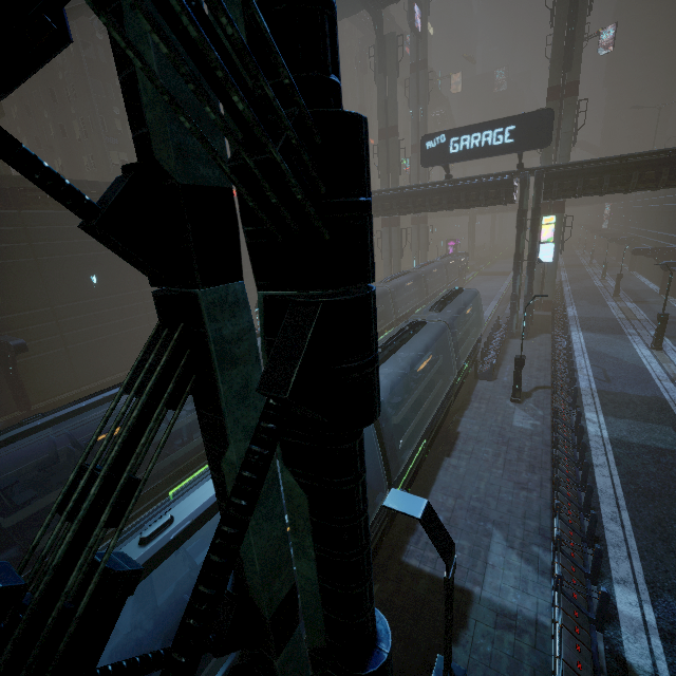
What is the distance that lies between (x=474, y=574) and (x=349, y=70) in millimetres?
86582

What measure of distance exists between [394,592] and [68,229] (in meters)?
27.8

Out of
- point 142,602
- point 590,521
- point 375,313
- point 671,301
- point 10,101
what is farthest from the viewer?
point 10,101

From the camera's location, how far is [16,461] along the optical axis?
16.2 m

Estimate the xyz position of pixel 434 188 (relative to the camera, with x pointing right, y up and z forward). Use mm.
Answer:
(7341, 11352, 25672)

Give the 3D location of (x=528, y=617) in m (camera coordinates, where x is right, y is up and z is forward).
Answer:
(4.63, -6.79, 8.21)

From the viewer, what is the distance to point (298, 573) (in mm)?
2119

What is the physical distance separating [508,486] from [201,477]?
11133mm

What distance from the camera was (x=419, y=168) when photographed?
4506cm

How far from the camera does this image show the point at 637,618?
802cm

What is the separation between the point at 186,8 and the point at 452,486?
14.0m

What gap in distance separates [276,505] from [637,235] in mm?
69156

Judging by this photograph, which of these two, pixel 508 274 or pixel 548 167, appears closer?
pixel 548 167

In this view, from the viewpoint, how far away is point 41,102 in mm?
32656

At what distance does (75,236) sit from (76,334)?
6741 mm

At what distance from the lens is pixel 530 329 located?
2877 centimetres

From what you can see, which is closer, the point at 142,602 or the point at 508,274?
the point at 142,602

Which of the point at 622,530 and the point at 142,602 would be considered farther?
the point at 622,530

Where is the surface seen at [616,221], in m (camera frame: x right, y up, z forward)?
(57.18, 23.98, 69.44)

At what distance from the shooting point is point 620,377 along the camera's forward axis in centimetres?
1934

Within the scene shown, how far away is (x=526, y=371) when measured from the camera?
21094mm

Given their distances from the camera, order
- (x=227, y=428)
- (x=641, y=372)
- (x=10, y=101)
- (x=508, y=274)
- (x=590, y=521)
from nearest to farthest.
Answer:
(x=227, y=428), (x=590, y=521), (x=641, y=372), (x=10, y=101), (x=508, y=274)

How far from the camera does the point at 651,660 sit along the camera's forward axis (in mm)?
7254
